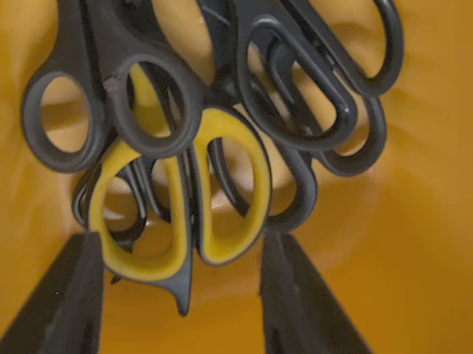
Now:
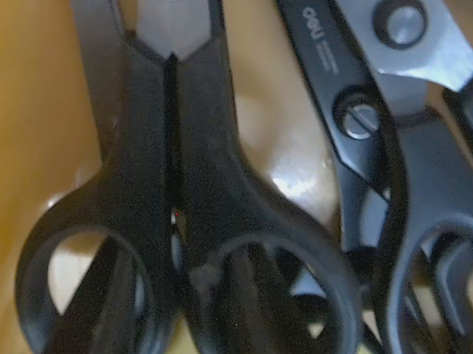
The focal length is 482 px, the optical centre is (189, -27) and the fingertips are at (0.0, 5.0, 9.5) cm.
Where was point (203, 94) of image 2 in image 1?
out of view
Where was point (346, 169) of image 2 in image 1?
[213, 20]
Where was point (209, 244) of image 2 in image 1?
[112, 67]
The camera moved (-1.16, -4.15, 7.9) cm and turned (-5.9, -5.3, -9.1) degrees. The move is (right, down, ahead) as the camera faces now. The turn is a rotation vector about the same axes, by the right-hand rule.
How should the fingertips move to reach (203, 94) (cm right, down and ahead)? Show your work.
Match in image 1: out of view, so can't triangulate
Depth by eye ~ 8.3 cm
Right of the camera = (x - centre x) * depth / focal length = (203 - 189) * 8.3 / 482 = 0.2 cm
Down from the camera = (y - centre y) * depth / focal length = (94 - (-27)) * 8.3 / 482 = 2.1 cm
From the fingertips = (right, down, depth) - fingertips = (0.2, 2.1, 8.3) - (0.0, 5.0, 9.5) = (0.2, -2.9, -1.2) cm
If I closed now, would that point be between the fingertips? no
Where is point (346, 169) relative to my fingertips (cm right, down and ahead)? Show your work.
Match in image 1: (213, 20)
Lens distortion: small
Without the rotation = (213, 20) rotated by (5.9, 5.3, 9.1) degrees = (254, -23)
Shift in y = -23 - 169 = -192 px
Pixels from centre = -23 - (-27) = 4 px
Depth = (focal length * move down - pixels from centre * move ahead) / shift = (482 * (-4.15) - 4 * 7.9) / (-192) = (-2000.3 - 31.6) / (-192) = -2031.9 / (-192) = 10.6 cm
Right of the camera ~ 3.5 cm
Down from the camera ~ 4.0 cm
From the fingertips = (right, down, depth) - fingertips = (3.5, 4.0, 10.6) - (0.0, 5.0, 9.5) = (3.5, -1.0, 1.1) cm
If I closed now, would that point be between the fingertips? maybe
